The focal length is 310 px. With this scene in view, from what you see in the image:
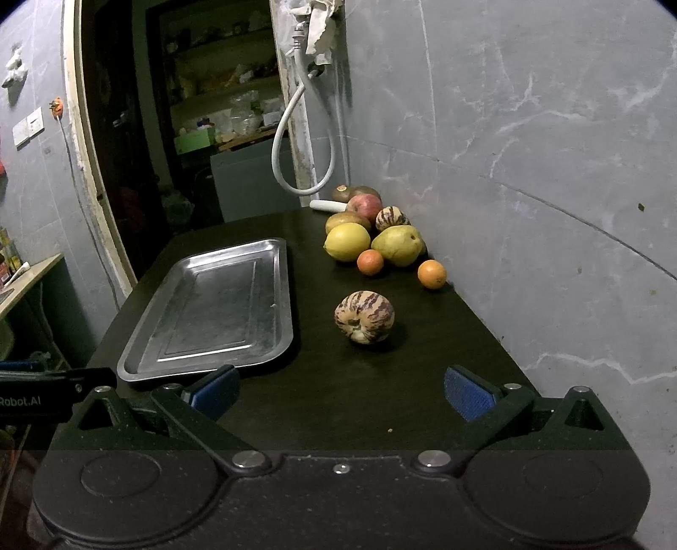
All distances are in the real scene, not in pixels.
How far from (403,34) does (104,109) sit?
46.76 inches

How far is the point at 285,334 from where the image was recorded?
1.010 feet

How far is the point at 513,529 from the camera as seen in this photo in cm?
3.3

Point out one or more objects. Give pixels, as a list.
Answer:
- kiwis (355, 192)

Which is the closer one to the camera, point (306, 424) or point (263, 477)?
point (263, 477)

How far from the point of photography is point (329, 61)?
2.070ft

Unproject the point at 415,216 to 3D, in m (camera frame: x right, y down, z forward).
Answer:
(0.110, -0.114, 0.456)

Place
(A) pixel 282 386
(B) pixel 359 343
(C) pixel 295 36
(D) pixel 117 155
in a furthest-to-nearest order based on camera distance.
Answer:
(D) pixel 117 155, (C) pixel 295 36, (B) pixel 359 343, (A) pixel 282 386

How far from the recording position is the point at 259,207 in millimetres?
1304

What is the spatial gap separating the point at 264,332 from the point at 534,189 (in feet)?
0.962

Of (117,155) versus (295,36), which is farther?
(117,155)

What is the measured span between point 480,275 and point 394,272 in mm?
132

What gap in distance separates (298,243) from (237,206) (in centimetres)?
88.5

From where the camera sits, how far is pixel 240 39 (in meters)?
1.514

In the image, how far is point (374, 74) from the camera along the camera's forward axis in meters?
0.459

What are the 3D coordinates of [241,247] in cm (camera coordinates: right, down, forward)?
(-17.2, -7.7, 52.0)

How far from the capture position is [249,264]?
0.485 metres

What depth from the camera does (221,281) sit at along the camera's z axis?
45.1cm
